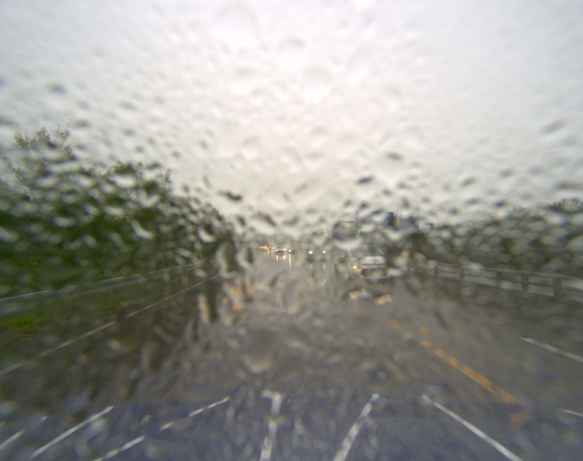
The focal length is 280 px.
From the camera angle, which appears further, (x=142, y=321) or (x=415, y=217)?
(x=415, y=217)

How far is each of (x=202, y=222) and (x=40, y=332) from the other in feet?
85.3

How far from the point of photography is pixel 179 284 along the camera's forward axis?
12.3m

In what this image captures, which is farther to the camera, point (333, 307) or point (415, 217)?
point (415, 217)

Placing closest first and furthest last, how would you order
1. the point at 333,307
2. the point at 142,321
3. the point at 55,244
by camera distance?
the point at 142,321, the point at 333,307, the point at 55,244

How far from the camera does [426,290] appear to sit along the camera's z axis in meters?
10.4

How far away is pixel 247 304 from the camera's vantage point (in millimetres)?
8323

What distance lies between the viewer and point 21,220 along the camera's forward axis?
9.71 meters

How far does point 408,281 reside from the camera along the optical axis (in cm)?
1218

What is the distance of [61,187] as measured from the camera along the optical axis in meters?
11.1

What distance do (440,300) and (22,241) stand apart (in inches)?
588

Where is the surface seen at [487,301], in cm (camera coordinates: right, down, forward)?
(516, 190, 758)

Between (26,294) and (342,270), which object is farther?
(342,270)

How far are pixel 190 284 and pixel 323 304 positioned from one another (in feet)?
25.5

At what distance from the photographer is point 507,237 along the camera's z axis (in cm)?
4843

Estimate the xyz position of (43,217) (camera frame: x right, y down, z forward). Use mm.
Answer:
(-8937, -441, 9867)

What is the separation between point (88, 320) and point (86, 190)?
8576mm

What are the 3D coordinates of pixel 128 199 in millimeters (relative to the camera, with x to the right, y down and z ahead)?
(-11881, -2184, 20352)

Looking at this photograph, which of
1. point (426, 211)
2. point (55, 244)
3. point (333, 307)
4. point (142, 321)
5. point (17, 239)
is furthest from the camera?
point (426, 211)

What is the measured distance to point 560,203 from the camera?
4151 centimetres

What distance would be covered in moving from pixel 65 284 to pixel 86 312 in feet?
15.2

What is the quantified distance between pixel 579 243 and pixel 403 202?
34.6m

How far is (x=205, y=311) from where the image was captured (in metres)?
7.56
